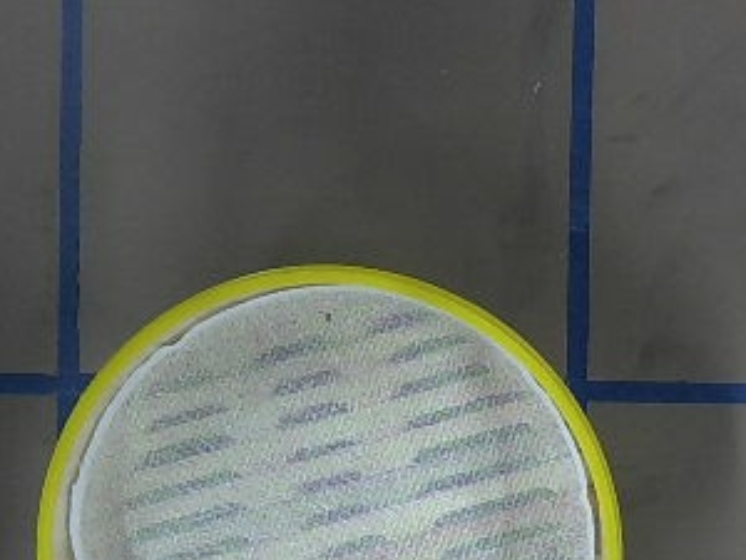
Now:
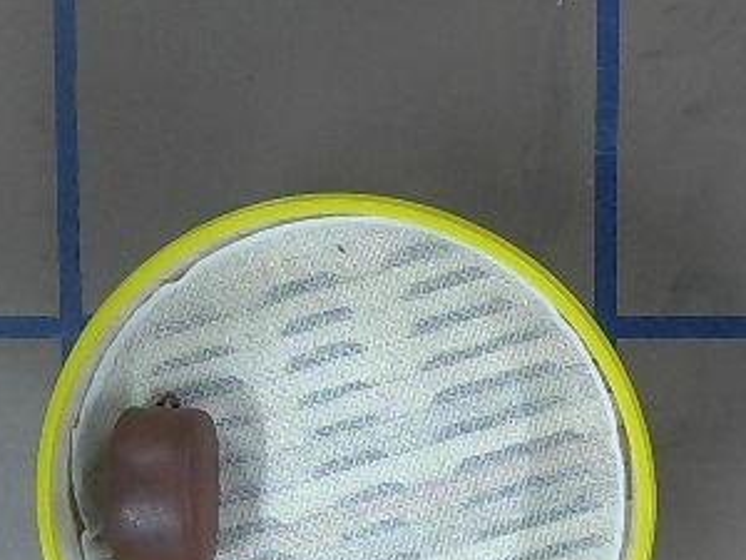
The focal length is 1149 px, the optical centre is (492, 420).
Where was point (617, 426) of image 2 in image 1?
[587, 485]
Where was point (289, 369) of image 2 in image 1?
[278, 428]
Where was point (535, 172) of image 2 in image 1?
[513, 246]
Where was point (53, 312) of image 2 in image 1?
[51, 370]
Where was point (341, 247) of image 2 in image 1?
[329, 314]
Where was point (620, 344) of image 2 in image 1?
[590, 407]
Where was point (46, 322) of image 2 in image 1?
[44, 379]
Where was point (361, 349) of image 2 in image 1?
[347, 409]
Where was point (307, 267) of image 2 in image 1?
[296, 332]
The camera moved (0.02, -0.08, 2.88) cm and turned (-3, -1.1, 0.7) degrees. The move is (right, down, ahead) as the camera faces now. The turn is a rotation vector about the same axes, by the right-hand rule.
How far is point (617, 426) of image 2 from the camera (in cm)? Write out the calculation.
Same point in image 1: (587, 485)
Lens distortion: small
With the camera's turn undone = (587, 485) rotated by (3, 1.1, -0.7) degrees = (610, 424)
Disparity in x = 610 - 617 = -7 px, too small to triangulate
Depth by eye ~ 43.4 cm
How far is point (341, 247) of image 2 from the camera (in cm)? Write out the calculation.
Same point in image 1: (329, 314)
Lens distortion: small
With the camera's turn undone = (329, 314) rotated by (3, 1.1, -0.7) degrees = (349, 255)
Disparity in x = 349 - 341 = 8 px, too small to triangulate
Depth by eye ~ 43.4 cm
